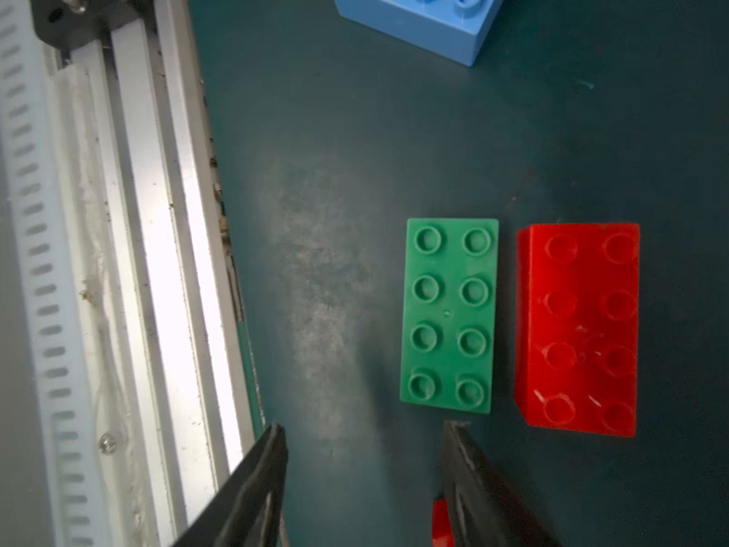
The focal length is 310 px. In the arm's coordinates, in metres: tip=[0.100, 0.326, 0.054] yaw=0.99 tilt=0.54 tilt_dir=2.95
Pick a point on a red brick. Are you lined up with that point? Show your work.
Red brick: pixel (578, 327)
Going straight down, the gripper lands at: (383, 396)
Error right in the picture ~ 0.065 m
Error up in the picture ~ 0.034 m
Picture right, in the arm's axes = (cos(yaw), sin(yaw)) = (cos(0.99), sin(0.99)) = (0.549, 0.836)
Picture up, in the arm's axes = (-sin(yaw), cos(yaw)) = (-0.836, 0.549)
Move = error right * picture right + error up * picture up = 0.065 * (0.549, 0.836) + 0.034 * (-0.836, 0.549) = (0.007, 0.073) m
Goal = tip + move = (0.100, 0.326) + (0.007, 0.073) = (0.107, 0.399) m
Distance to move = sqrt(0.007**2 + 0.073**2) = 0.073 m
Lined up (within 0.02 m)? 0.073 >= 0.02, so no
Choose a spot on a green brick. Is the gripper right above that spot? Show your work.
Green brick: pixel (449, 314)
Going straight down, the gripper lands at: (383, 396)
Error right in the picture ~ 0.027 m
Error up in the picture ~ 0.037 m
Picture right, in the arm's axes = (cos(yaw), sin(yaw)) = (cos(0.99), sin(0.99)) = (0.549, 0.836)
Picture up, in the arm's axes = (-sin(yaw), cos(yaw)) = (-0.836, 0.549)
Move = error right * picture right + error up * picture up = 0.027 * (0.549, 0.836) + 0.037 * (-0.836, 0.549) = (-0.016, 0.043) m
Goal = tip + move = (0.100, 0.326) + (-0.016, 0.043) = (0.084, 0.369) m
Distance to move = sqrt((-0.016)**2 + 0.043**2) = 0.046 m
Lined up (within 0.02 m)? 0.046 >= 0.02, so no
